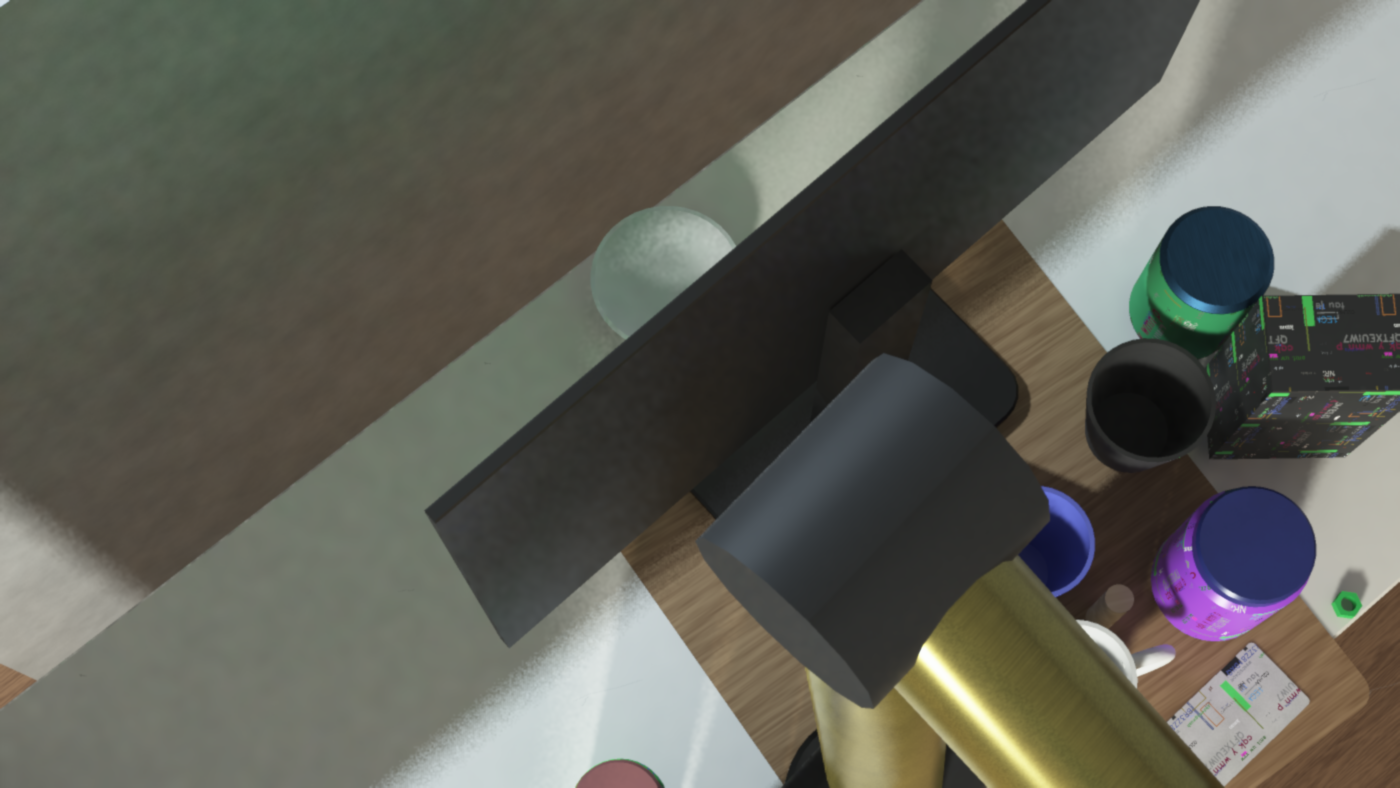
Seen from the camera, the can located at column 1202, row 279 lies at a depth of 131 centimetres.
The z-distance from the camera to the box located at column 1306, row 377 is 124 centimetres.
Depth comparison of the nut located at column 1352, row 599 and the monitor located at column 803, row 309: the farther is the nut.
From the lens, point column 931, row 359 is about 140 centimetres away.
The estimated depth of point column 1059, row 537 from the camera is 133 centimetres.
